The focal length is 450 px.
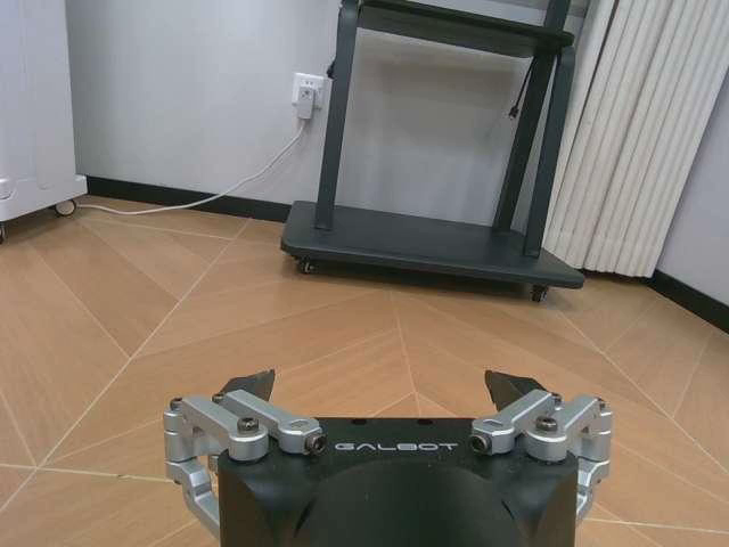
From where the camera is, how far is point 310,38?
122.2 cm

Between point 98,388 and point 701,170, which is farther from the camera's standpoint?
point 701,170

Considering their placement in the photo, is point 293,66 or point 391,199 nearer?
point 293,66

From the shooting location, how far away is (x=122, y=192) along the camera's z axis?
4.417ft

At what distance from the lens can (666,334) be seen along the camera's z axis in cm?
101.6

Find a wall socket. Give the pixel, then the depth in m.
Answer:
(304, 91), 1.243 m

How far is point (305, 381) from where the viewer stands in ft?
2.054

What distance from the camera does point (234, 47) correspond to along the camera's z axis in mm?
1225

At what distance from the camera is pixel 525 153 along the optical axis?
48.39 inches

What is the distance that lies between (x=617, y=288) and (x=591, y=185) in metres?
0.312

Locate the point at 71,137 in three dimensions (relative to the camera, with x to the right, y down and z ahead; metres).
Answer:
(-0.683, -0.332, 1.055)

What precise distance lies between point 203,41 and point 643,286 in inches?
57.59

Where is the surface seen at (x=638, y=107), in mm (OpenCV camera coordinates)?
(737, -446, 1168)

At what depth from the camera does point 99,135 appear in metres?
1.294

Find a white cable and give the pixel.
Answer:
(222, 194)

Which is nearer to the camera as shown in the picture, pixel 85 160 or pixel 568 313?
pixel 568 313

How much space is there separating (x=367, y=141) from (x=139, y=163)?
0.682 meters

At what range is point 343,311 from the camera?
857 millimetres

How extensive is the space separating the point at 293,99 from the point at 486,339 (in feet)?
2.858
